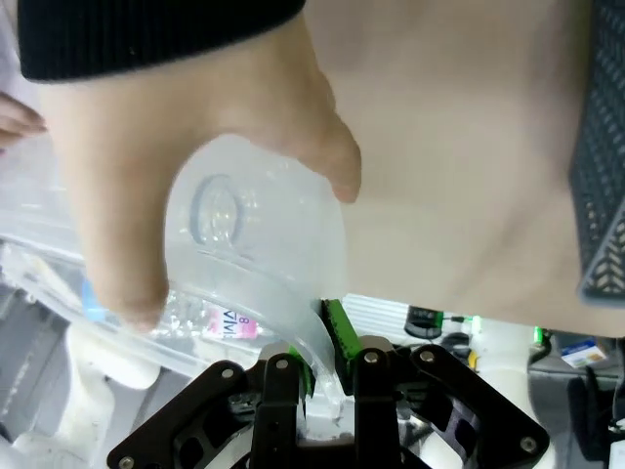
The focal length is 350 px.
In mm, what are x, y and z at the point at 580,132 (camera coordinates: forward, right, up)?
(234, 231, 95)

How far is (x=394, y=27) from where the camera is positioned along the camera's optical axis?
230 millimetres

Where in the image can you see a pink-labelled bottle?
(230, 321)

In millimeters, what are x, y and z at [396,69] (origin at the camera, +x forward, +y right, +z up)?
(258, 68, 139)

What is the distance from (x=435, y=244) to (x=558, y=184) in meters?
0.165

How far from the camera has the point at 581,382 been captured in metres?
1.921

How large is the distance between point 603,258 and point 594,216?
65mm

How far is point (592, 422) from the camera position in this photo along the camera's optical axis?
1546 millimetres

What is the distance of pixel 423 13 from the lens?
8.40 inches

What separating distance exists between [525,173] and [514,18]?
0.493 ft

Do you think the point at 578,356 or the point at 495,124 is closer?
the point at 495,124

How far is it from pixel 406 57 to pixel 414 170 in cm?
11.8

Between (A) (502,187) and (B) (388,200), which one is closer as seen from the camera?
(A) (502,187)

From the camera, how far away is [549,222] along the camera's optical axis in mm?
322

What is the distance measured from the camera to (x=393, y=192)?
0.365m

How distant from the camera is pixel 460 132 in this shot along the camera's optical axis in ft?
0.931

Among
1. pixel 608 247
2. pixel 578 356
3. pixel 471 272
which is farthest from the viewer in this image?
pixel 578 356

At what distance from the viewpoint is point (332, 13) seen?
234 mm
